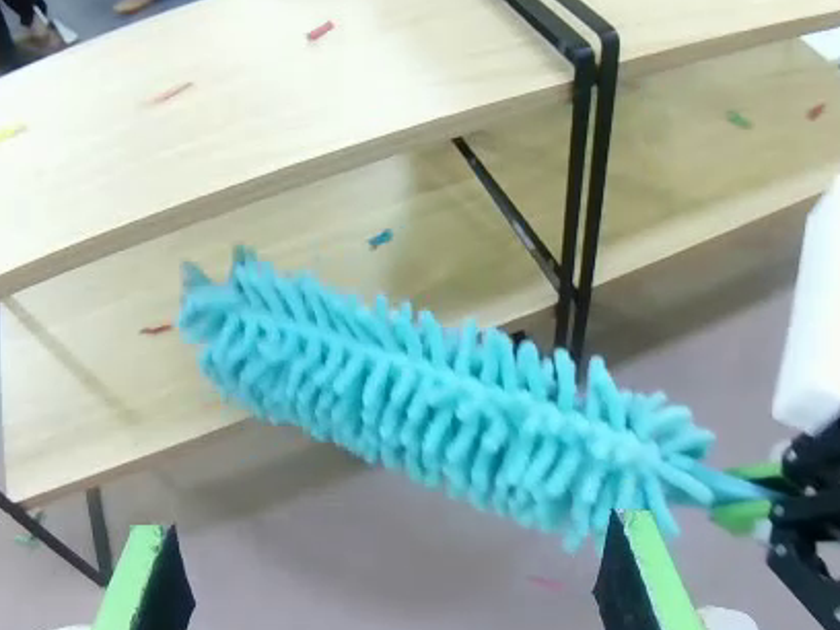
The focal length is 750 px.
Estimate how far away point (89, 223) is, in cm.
33.6
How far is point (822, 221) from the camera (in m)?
0.19
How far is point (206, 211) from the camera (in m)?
0.34
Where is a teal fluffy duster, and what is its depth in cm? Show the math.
Pixel: (484, 418)
Endpoints: (428, 484), (493, 330)
Size in pixels = √((493 − 428)² + (484 − 330)²) = 167 px
Real size ≈ 7.6 cm
Depth = focal length × real size ÷ size in pixels = 750 × 7.6 ÷ 167 = 34.1 cm
